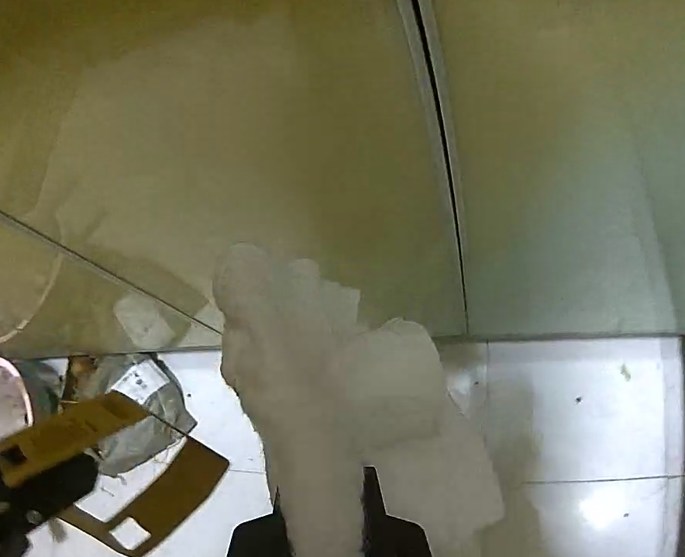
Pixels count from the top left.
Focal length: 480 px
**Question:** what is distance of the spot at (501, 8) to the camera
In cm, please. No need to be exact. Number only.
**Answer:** 16

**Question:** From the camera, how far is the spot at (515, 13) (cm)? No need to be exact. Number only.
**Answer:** 16

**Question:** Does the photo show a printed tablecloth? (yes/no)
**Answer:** no

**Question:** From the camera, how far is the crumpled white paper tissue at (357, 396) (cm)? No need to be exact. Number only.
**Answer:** 11

